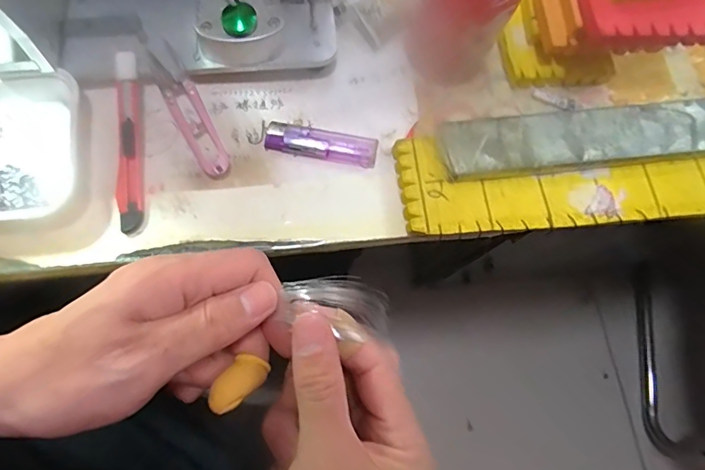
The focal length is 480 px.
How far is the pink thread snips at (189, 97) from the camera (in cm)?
33.2
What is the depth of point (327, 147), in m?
0.32
